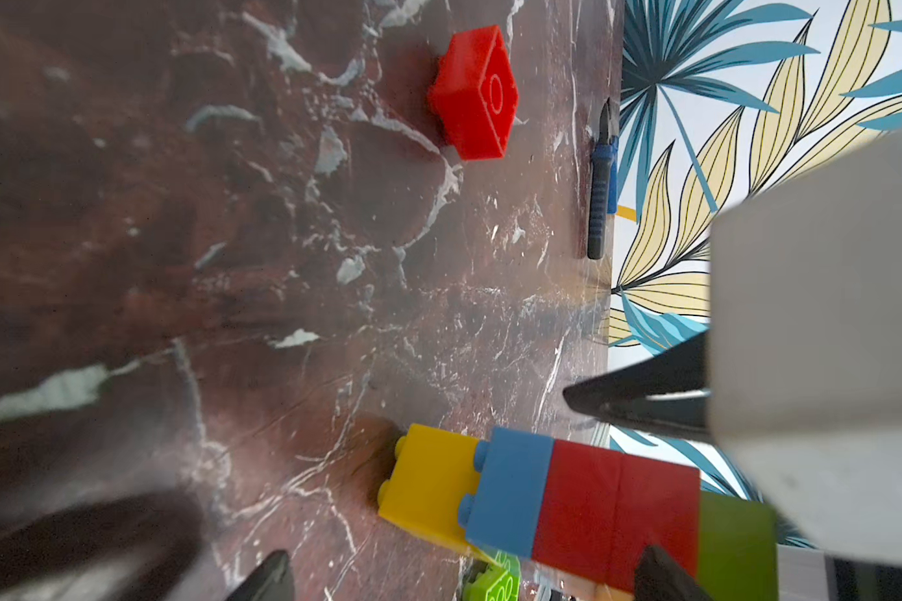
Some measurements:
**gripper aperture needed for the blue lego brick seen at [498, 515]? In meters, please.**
0.018 meters

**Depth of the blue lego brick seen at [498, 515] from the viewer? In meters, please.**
0.120 meters

